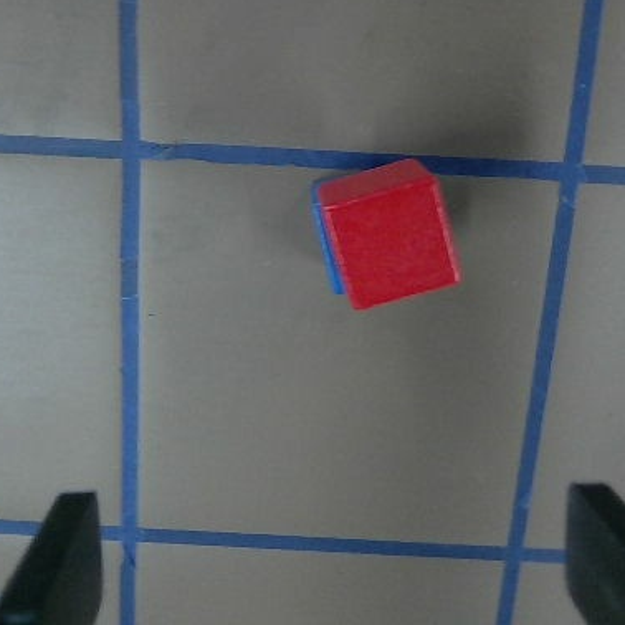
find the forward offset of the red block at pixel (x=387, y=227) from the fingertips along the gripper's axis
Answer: About 17.0 centimeters along the axis.
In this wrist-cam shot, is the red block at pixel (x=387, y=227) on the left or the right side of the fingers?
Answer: The answer is right.
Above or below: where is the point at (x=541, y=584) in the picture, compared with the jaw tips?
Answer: The point at (x=541, y=584) appears below the jaw tips in the picture.
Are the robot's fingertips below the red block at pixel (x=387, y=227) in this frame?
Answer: Yes.
